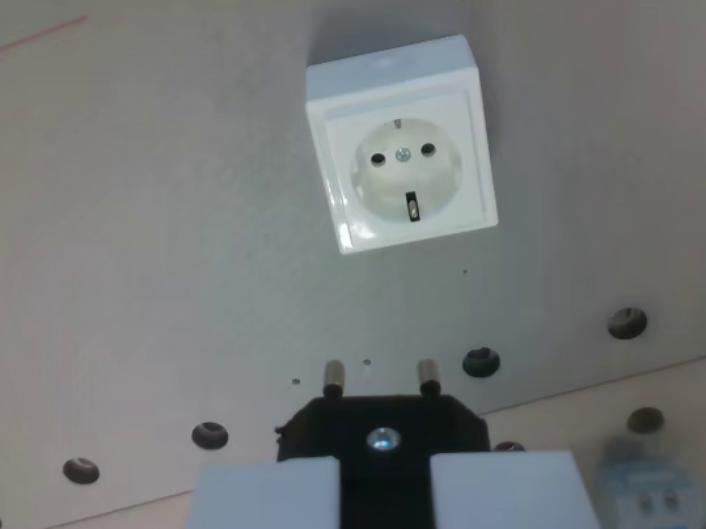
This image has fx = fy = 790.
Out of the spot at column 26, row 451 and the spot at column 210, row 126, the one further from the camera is the spot at column 26, row 451.
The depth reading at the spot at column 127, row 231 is 34.6 cm.
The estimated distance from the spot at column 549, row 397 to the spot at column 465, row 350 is 5.2 cm.
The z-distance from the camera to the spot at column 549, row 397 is 39.2 cm.
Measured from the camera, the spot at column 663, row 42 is 31.1 cm away.
